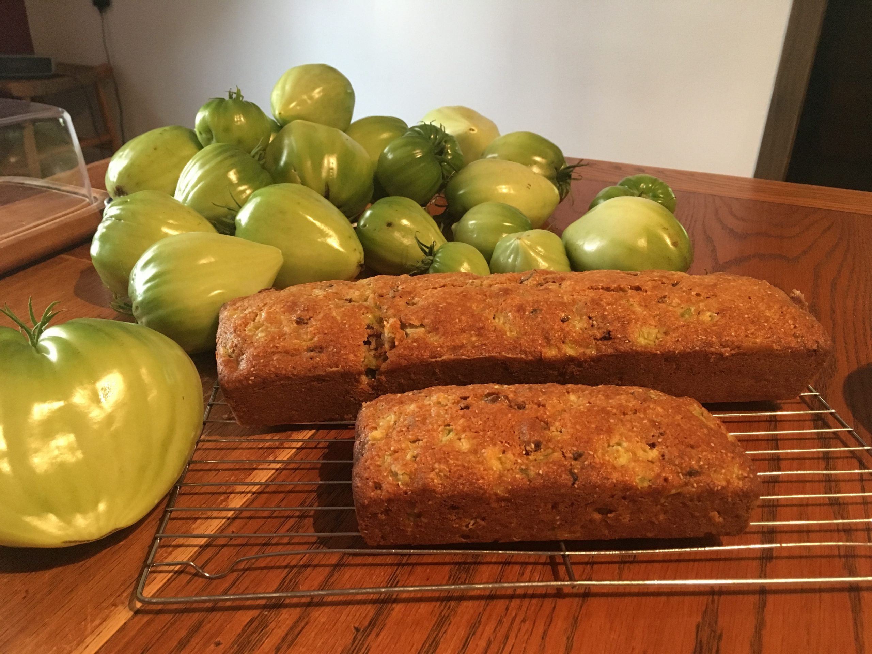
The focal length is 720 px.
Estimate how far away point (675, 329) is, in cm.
33.8
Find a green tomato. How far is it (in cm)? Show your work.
Position in the image: (197, 282)
Endpoints: (134, 310), (277, 248)
Span in pixels = √((277 - 134)² + (310 - 248)²) = 156 px
True span ≈ 7.8 cm
Depth = focal length · true span / span in pixels = 720 · 7.8 / 156 = 36.0 cm
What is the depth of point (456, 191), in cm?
49.6
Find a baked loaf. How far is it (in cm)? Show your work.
Position in the image: (509, 340)
Endpoints: (217, 349), (823, 331)
Span in pixels = √((823 - 217)² + (349 - 331)²) = 606 px
True span ≈ 28.3 cm
Depth = focal length · true span / span in pixels = 720 · 28.3 / 606 = 33.6 cm
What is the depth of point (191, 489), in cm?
30.9
